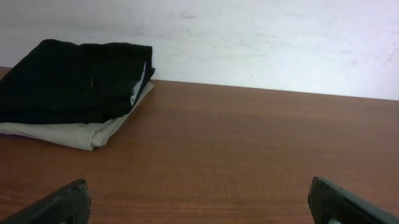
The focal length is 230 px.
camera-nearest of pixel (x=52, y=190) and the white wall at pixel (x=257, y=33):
Pixel (x=52, y=190).
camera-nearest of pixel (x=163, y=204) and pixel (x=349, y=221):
Pixel (x=349, y=221).
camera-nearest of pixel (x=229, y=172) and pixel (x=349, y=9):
Pixel (x=229, y=172).
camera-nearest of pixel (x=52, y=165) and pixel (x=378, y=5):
Pixel (x=52, y=165).
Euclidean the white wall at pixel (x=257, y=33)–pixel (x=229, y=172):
38 cm.
